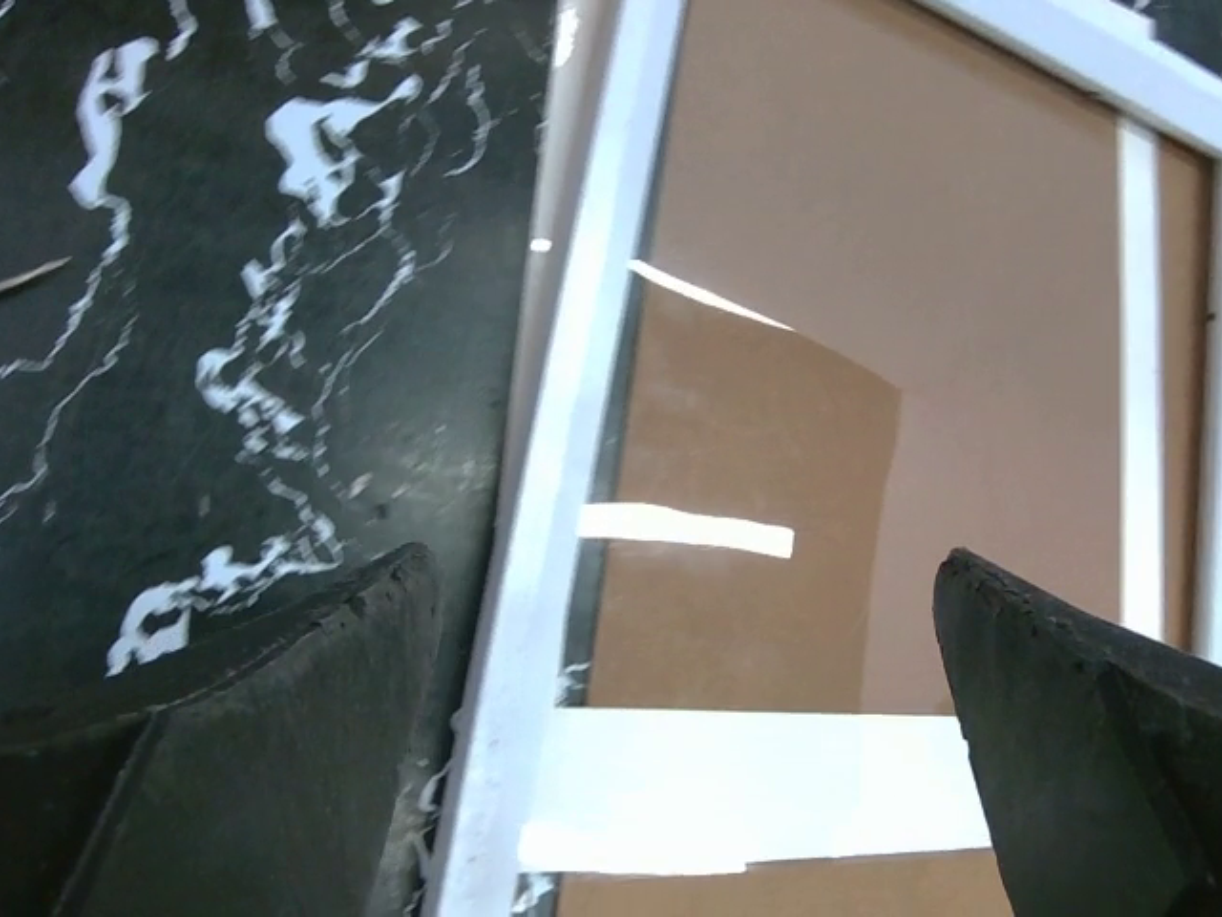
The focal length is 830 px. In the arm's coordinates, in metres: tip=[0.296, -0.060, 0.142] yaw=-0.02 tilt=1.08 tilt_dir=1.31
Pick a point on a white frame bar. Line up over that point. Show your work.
White frame bar: pixel (1167, 94)
Where the gripper would land: (530, 576)
Gap right in the picture ≈ 0.293 m
Gap up in the picture ≈ 0.233 m
Picture right, in the arm's axes = (cos(yaw), sin(yaw)) = (cos(-0.02), sin(-0.02)) = (1.000, -0.020)
Picture up, in the arm's axes = (-sin(yaw), cos(yaw)) = (0.020, 1.000)
Move = gap right × picture right + gap up × picture up = 0.293 × (1.000, -0.020) + 0.233 × (0.020, 1.000) = (0.298, 0.227) m
Goal = tip + move = (0.296, -0.060) + (0.298, 0.227) = (0.594, 0.167) m
Length of the move = √(0.298² + 0.227²) = 0.375 m
Lined up already (within 0.02 m)? 0.375 ≥ 0.02, so no
